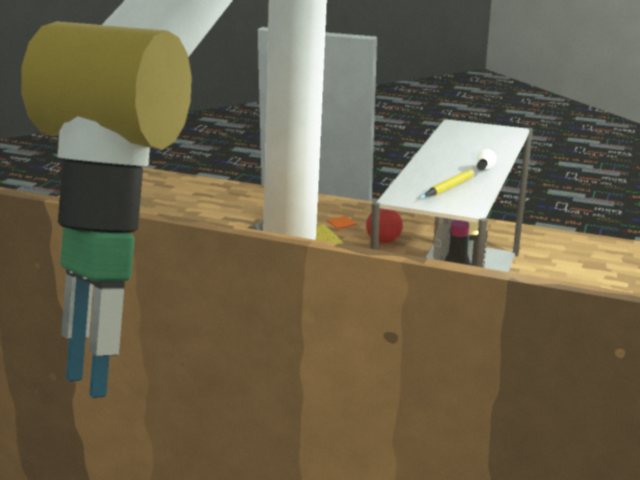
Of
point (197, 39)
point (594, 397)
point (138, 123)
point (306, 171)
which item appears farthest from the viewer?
point (306, 171)

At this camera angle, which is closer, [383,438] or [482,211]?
[383,438]

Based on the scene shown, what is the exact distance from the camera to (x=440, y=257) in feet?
5.872

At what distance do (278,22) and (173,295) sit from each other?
0.397 metres

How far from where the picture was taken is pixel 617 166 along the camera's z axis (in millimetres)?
4244

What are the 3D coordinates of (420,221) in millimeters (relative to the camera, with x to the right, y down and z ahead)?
(232, -43, 2010)

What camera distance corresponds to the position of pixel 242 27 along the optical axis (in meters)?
4.985

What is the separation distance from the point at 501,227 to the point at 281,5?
97.0 cm

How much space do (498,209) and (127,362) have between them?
108.99 inches

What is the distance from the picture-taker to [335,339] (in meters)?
1.066

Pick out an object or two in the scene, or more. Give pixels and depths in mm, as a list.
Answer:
- bulb (485, 159): 1502 mm
- tile (341, 222): 1995 mm

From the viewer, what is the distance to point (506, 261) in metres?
1.810

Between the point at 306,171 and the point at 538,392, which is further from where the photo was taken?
the point at 306,171

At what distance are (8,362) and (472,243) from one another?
871mm

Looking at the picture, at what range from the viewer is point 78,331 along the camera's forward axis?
838 mm

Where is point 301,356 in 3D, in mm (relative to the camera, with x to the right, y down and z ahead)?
(-23, 146, 1095)

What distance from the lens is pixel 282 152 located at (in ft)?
4.075

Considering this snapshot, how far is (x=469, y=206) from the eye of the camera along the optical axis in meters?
1.376
